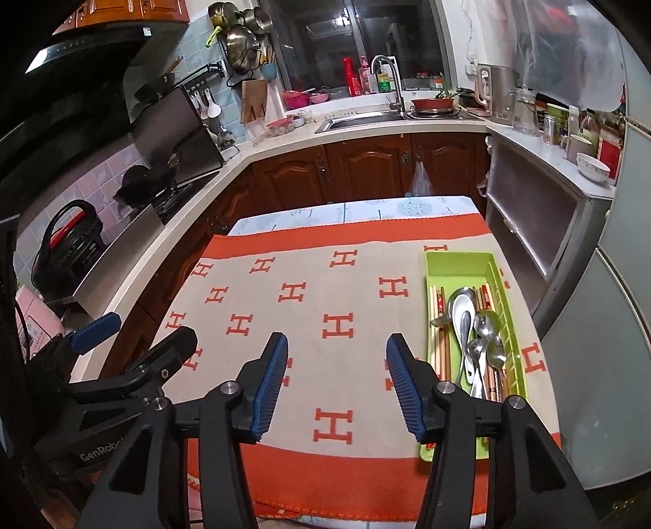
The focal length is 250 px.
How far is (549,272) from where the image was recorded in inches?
21.66

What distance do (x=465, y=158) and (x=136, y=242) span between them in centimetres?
125.0

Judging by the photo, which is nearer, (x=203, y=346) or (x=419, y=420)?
(x=419, y=420)

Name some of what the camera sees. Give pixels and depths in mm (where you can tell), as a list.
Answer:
- lime-green utensil tray (460,266): 373 mm
- fridge (610,326)
- cloth-covered table (309,215): 635 mm
- white ladle-like spoon (462,313): 312 mm

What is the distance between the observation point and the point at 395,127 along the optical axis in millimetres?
867

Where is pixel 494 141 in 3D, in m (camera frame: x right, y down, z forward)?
(0.659, -0.574, 0.775)

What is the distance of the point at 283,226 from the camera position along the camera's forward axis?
2.037ft

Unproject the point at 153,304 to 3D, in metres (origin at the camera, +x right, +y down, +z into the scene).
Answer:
(-0.458, 0.065, 0.499)

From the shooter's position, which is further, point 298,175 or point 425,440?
point 298,175

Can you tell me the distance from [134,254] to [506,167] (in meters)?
1.259

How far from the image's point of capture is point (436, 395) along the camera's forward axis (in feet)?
0.239

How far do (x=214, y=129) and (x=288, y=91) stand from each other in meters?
0.550

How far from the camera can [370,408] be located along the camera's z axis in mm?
269

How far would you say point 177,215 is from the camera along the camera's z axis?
63.7 cm

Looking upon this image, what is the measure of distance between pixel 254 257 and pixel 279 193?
0.699 meters

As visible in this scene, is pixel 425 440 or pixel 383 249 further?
pixel 383 249

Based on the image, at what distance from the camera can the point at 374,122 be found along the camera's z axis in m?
1.002

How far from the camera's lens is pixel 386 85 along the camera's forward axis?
1158mm
